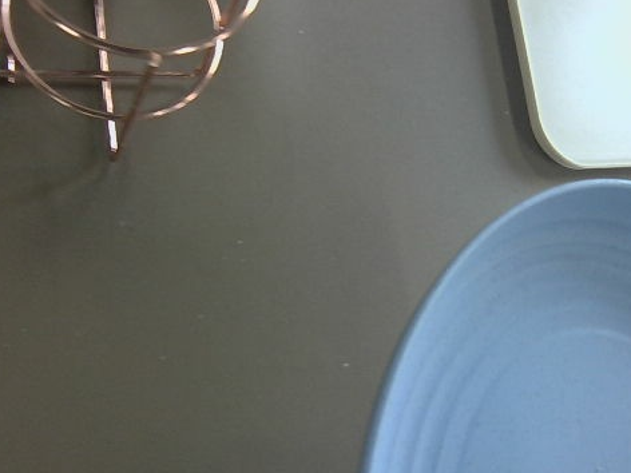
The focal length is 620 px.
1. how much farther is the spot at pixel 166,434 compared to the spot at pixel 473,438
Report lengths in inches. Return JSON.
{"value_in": 3.7}
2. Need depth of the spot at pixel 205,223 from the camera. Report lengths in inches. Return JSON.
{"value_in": 12.3}
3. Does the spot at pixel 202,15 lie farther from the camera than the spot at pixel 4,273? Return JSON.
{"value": true}
